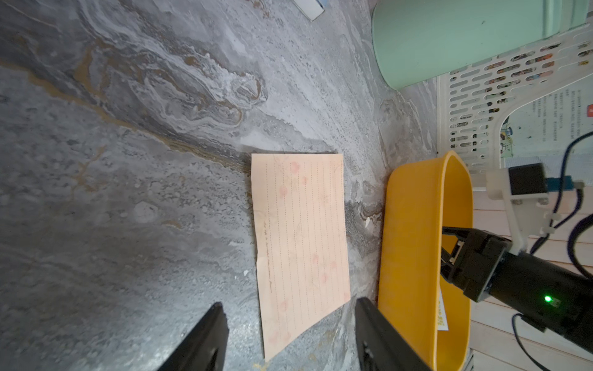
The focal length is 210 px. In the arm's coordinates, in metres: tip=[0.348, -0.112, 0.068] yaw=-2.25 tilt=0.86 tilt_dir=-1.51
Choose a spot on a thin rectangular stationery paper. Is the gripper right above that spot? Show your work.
Thin rectangular stationery paper: at (297, 183)
Where the gripper would land: (240, 278)
Error right in the picture ≈ 0.048 m
Error up in the picture ≈ 0.059 m
Picture right, in the arm's axes = (cos(yaw), sin(yaw)) = (cos(-2.25), sin(-2.25)) = (-0.628, -0.778)
Picture up, in the arm's axes = (-sin(yaw), cos(yaw)) = (0.778, -0.628)
Move = error right · picture right + error up · picture up = 0.048 · (-0.628, -0.778) + 0.059 · (0.778, -0.628) = (0.016, -0.074) m
Goal = tip + move = (0.348, -0.112) + (0.016, -0.074) = (0.364, -0.186) m
Distance to move = √(0.016² + (-0.074)²) = 0.076 m
Lined up (within 0.02 m)? 0.076 ≥ 0.02, so no
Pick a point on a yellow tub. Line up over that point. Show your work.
Yellow tub: at (429, 201)
Where the gripper would land: (240, 278)
Error right in the picture ≈ 0.187 m
Error up in the picture ≈ 0.046 m
Picture right, in the arm's axes = (cos(yaw), sin(yaw)) = (cos(-2.25), sin(-2.25)) = (-0.628, -0.778)
Picture up, in the arm's axes = (-sin(yaw), cos(yaw)) = (0.778, -0.628)
Move = error right · picture right + error up · picture up = 0.187 · (-0.628, -0.778) + 0.046 · (0.778, -0.628) = (-0.082, -0.174) m
Goal = tip + move = (0.348, -0.112) + (-0.082, -0.174) = (0.266, -0.286) m
Distance to move = √((-0.082)² + (-0.174)²) = 0.192 m
Lined up before moving (within 0.02 m)? 0.192 ≥ 0.02, so no
